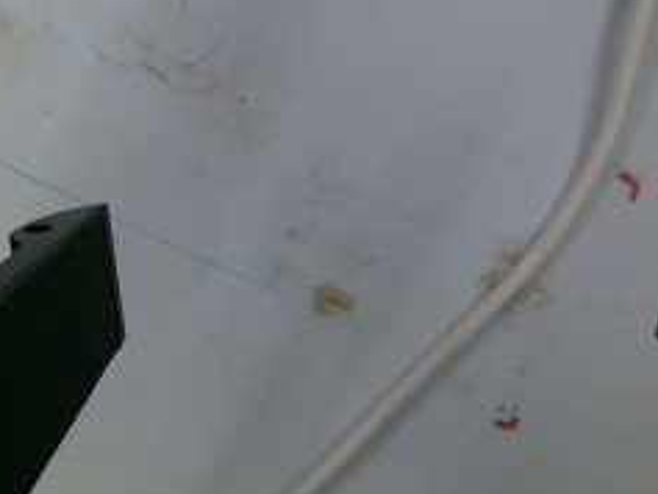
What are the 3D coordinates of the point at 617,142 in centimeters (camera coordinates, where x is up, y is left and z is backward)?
(3.6, -10.0, -20.6)

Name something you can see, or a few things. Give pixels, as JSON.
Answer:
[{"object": "cable", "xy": [540, 251]}]

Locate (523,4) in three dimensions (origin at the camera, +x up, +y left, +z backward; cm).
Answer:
(8.3, -6.7, -20.2)

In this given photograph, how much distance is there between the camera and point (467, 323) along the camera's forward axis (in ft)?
0.714

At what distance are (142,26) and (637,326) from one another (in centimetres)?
20.8

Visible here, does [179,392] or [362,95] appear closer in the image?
[362,95]

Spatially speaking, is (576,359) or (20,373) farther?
(576,359)

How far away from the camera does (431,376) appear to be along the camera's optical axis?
8.81 inches

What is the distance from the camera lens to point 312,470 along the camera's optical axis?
0.234m

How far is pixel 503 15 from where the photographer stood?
0.203 meters

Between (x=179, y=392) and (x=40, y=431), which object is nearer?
(x=40, y=431)

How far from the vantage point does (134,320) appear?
0.232 metres

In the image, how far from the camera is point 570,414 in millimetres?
223

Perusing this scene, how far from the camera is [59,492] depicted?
245 mm

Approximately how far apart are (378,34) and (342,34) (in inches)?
0.50

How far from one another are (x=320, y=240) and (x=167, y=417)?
0.092 metres

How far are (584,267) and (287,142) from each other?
0.115 metres

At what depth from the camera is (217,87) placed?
0.215 meters
